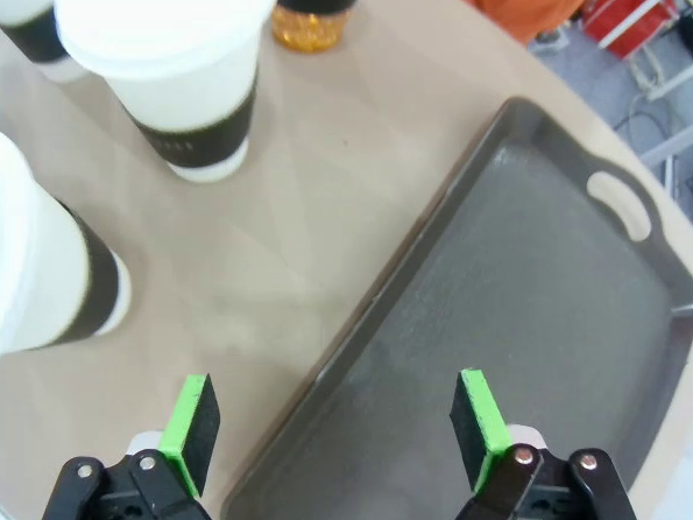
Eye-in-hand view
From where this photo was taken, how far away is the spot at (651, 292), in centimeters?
33.1 cm
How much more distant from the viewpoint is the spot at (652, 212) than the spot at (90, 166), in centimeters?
4.9 cm
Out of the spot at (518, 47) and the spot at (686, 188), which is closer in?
the spot at (518, 47)
